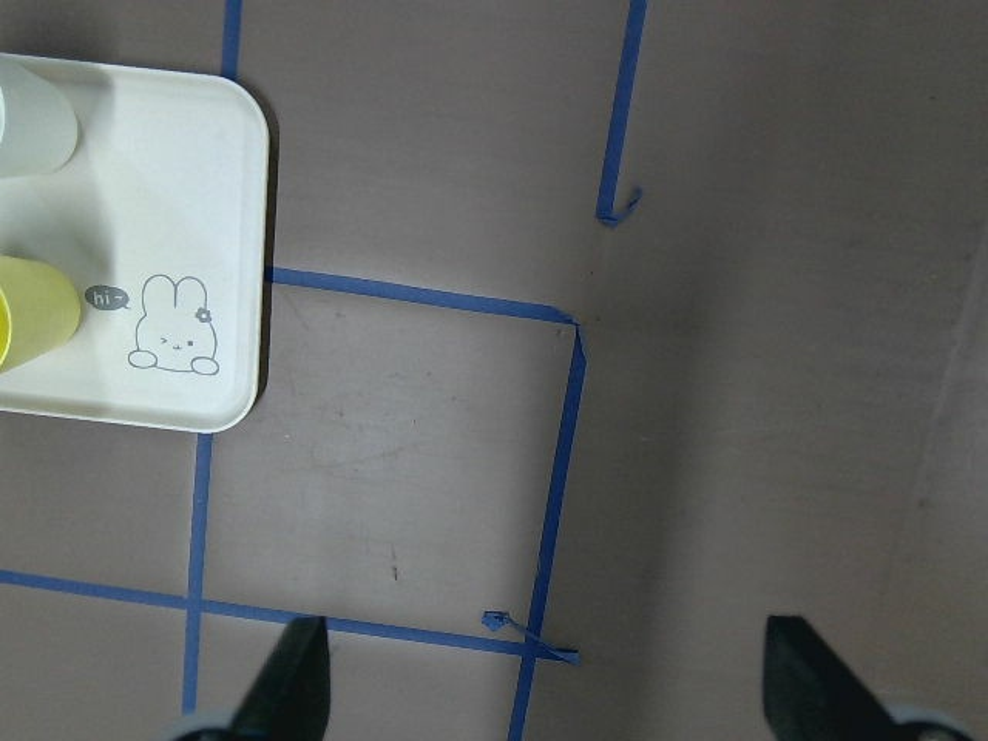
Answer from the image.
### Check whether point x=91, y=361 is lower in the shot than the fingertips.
No.

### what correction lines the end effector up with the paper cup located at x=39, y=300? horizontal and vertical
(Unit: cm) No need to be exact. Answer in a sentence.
Lining up the fingers on the paper cup located at x=39, y=300 means moving them 28 cm left and 7 cm up.

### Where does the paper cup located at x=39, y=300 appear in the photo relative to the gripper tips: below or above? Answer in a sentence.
In the photo, the paper cup located at x=39, y=300 is above the gripper tips.

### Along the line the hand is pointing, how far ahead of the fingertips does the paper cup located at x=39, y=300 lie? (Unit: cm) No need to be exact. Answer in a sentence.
Looking down the gripper's axis, the fingertips are behind the paper cup located at x=39, y=300 by 26 cm.

